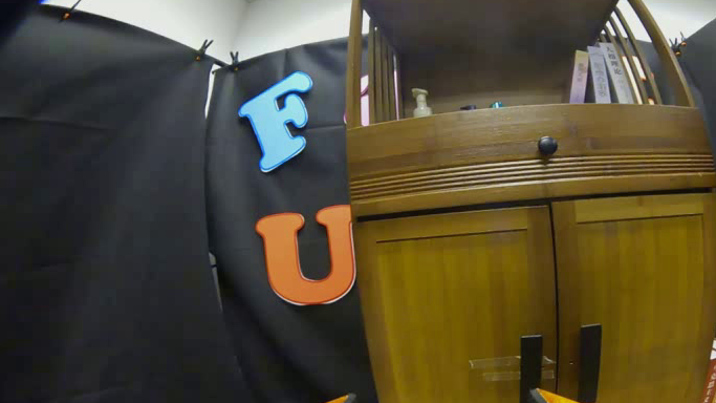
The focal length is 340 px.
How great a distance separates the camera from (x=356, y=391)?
827 millimetres

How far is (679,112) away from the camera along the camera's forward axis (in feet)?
1.028

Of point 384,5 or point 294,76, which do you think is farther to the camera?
point 294,76

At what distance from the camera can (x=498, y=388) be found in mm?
373

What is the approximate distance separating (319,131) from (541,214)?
73.0cm

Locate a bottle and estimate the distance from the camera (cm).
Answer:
[420, 103], 77.0 cm

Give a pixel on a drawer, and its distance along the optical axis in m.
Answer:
(530, 150), 0.395 m

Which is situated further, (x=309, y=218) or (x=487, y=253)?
(x=309, y=218)

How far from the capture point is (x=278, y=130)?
0.997 meters

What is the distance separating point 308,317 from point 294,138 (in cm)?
58.3

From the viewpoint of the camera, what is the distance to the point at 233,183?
99.1 centimetres

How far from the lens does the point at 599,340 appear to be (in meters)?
0.316

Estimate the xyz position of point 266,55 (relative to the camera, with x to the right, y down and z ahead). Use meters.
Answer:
(-0.354, -0.588, 1.065)

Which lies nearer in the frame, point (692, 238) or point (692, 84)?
point (692, 238)

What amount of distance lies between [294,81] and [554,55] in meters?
0.763

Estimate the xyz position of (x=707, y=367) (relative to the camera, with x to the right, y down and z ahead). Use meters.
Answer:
(0.514, 0.272, 0.231)

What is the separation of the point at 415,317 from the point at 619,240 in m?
0.305

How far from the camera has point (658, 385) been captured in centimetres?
27.2

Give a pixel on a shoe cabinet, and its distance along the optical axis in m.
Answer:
(530, 289), 0.375 m

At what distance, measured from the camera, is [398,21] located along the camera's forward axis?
675 millimetres
